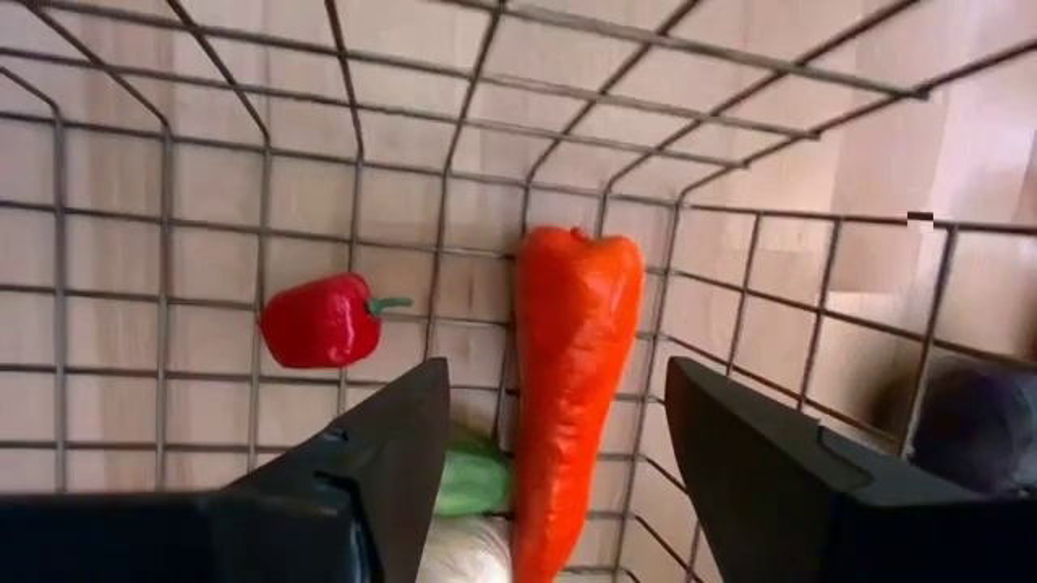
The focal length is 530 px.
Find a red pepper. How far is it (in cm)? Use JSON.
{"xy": [320, 318], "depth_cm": 16.2}
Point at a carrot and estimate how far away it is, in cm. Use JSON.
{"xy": [571, 373], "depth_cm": 17.0}
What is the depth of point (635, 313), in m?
0.172
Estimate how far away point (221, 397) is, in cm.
18.6
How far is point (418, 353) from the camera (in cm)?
19.5
